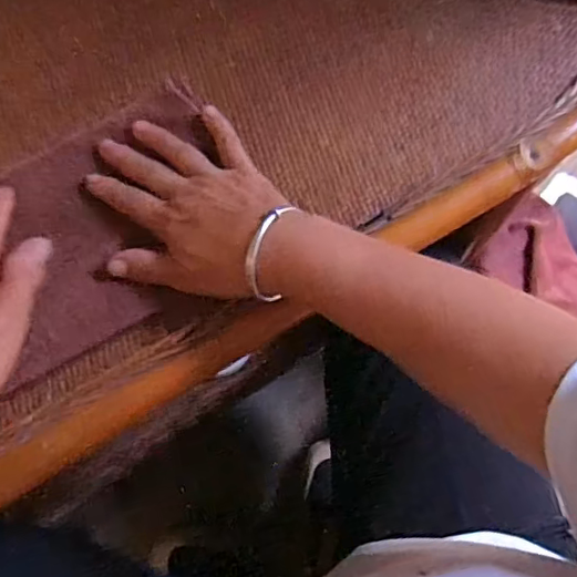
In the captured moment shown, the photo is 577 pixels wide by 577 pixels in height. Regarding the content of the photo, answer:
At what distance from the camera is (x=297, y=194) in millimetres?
452

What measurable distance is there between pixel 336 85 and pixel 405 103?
0.054 metres

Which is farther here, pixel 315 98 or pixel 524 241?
pixel 524 241

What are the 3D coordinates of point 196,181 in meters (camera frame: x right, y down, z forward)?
(-0.059, -0.069, 0.409)

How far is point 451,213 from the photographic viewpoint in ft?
1.495

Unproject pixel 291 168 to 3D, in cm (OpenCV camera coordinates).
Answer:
(0.2, -8.6, 46.0)

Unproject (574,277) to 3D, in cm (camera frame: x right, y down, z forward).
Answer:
(32.9, -1.3, 73.1)

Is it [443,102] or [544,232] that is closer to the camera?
[443,102]

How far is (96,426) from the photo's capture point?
0.403 meters

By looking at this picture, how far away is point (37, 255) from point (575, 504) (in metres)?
0.329

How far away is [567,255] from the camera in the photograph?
73.3cm

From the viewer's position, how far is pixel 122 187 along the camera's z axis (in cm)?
43.4

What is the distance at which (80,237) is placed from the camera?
0.429 meters

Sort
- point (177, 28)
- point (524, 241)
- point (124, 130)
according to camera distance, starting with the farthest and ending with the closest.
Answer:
1. point (524, 241)
2. point (177, 28)
3. point (124, 130)

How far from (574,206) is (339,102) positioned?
448mm

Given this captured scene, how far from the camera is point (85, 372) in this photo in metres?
0.408

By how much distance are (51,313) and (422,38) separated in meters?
0.341

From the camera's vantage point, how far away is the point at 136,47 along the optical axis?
0.495 metres

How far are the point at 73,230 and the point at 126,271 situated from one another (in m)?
0.051

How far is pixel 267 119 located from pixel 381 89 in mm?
89

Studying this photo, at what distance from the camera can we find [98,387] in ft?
1.329

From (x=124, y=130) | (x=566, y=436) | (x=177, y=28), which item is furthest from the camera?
(x=177, y=28)
